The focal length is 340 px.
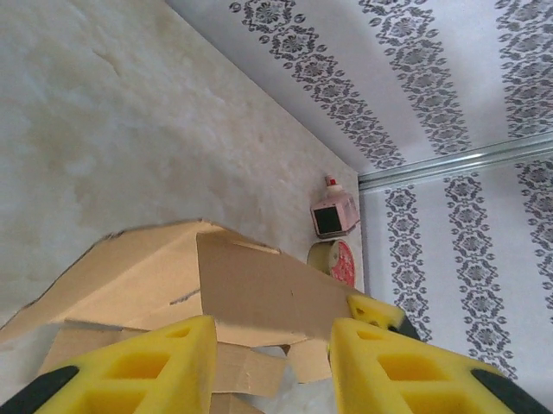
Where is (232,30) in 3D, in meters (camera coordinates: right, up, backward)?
(-0.050, 0.236, -0.444)

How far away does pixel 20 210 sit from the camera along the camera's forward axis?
229mm

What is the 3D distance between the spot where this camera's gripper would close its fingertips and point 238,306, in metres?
0.051

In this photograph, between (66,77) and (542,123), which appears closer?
(66,77)

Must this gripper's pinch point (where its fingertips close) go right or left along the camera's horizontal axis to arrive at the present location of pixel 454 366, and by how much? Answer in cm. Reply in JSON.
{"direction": "right", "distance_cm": 3.4}

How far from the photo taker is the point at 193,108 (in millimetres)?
384

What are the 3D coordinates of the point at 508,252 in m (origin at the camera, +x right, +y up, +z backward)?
(0.457, -0.082, -0.646)

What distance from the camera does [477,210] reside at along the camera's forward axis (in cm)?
70.1

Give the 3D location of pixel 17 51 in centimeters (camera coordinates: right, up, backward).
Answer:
(-18.4, 11.5, -24.4)

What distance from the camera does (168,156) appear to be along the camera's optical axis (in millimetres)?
343

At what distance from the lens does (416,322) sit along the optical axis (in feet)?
2.312

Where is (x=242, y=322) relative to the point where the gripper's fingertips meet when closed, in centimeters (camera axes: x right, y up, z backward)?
(-1.2, -1.2, -4.6)

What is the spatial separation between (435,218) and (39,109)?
0.736 meters

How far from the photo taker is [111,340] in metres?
0.249

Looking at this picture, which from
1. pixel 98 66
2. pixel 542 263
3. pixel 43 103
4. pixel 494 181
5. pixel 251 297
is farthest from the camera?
pixel 494 181

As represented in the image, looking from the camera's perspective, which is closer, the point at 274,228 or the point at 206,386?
the point at 206,386

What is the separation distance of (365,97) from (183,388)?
0.580m

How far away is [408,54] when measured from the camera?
18.97 inches

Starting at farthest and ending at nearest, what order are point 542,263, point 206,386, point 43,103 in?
point 542,263 → point 43,103 → point 206,386

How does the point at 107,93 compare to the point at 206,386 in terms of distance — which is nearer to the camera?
the point at 206,386

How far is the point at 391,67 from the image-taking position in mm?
506

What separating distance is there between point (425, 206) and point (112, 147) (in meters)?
0.680

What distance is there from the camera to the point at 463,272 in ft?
2.240

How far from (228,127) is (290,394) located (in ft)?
1.167

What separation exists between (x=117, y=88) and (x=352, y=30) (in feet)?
1.020

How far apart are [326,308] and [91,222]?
0.632 ft

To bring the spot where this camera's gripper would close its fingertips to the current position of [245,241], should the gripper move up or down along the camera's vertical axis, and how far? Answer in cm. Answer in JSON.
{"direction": "up", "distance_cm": 1.9}
